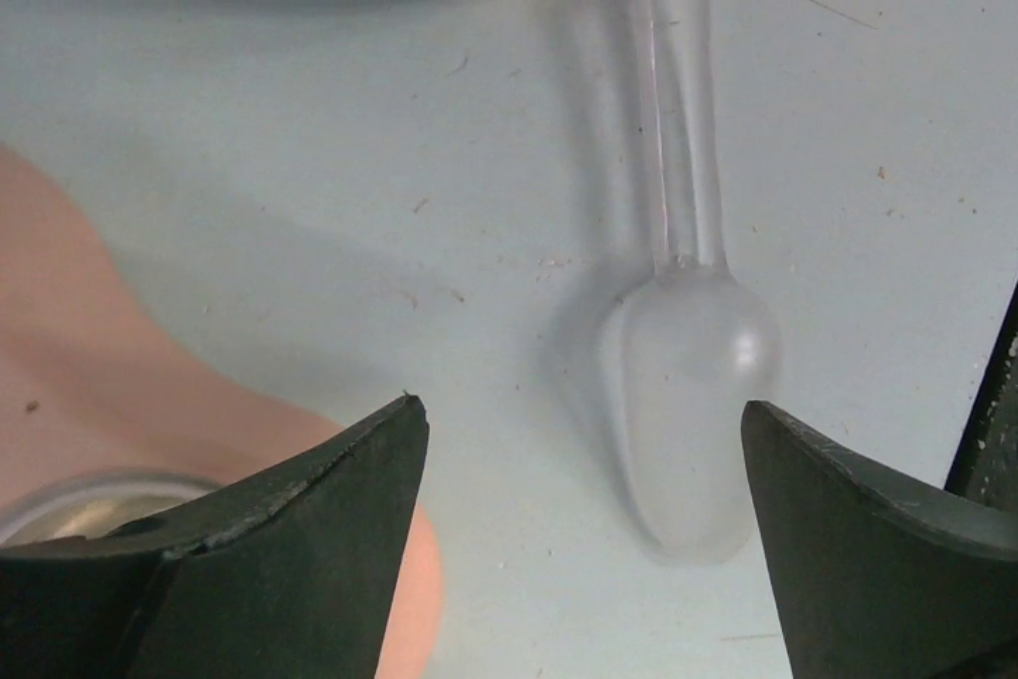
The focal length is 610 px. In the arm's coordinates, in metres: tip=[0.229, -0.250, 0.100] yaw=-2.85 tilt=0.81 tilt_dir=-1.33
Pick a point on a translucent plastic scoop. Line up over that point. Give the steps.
Translucent plastic scoop: at (701, 331)
Going straight down, the gripper lands at: (567, 368)
Error right in the image ≈ 0.055 m
Error up in the image ≈ 0.015 m
Image right, in the arm's axes = (cos(yaw), sin(yaw)) = (cos(-2.85), sin(-2.85)) = (-0.958, -0.287)
Image up, in the arm's axes = (-sin(yaw), cos(yaw)) = (0.287, -0.958)
Move = error right · image right + error up · image up = 0.055 · (-0.958, -0.287) + 0.015 · (0.287, -0.958) = (-0.048, -0.030) m
Goal = tip + move = (0.229, -0.250) + (-0.048, -0.030) = (0.181, -0.280) m
Length of the move = √((-0.048)² + (-0.030)²) = 0.057 m
Lined up before the move (within 0.02 m)? 0.057 ≥ 0.02, so no
